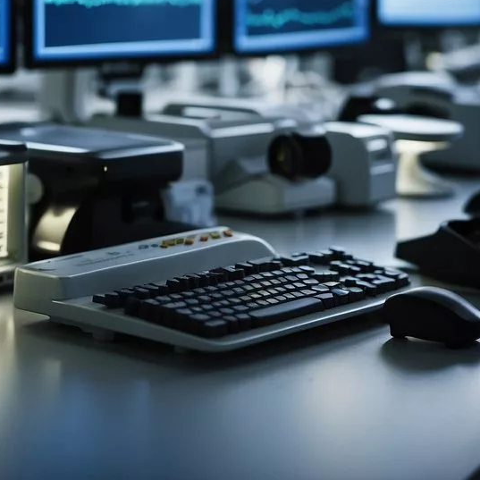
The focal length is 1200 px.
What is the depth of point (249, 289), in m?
1.375
